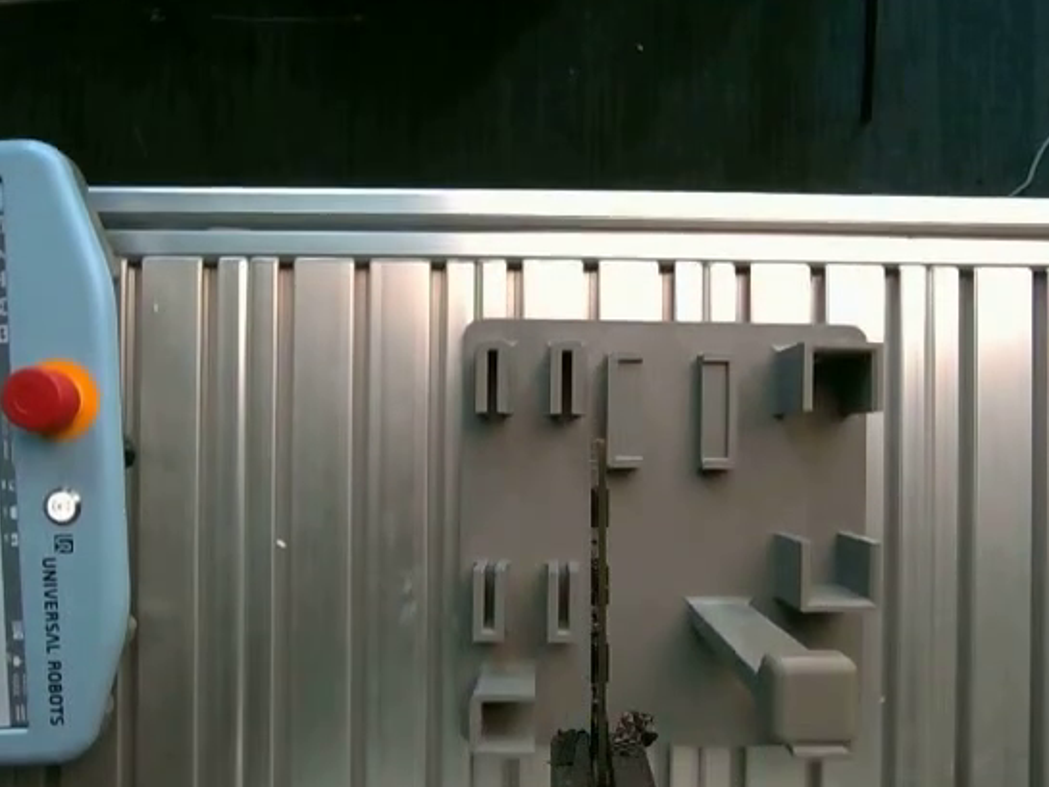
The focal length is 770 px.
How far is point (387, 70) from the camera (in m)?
1.183
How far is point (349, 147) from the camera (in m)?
1.182
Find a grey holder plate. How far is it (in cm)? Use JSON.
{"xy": [732, 424], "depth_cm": 37.8}
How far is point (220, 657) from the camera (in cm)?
39.2
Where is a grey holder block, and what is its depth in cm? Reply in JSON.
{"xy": [847, 589], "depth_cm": 37.4}
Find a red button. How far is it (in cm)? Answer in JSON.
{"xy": [39, 397], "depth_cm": 33.0}
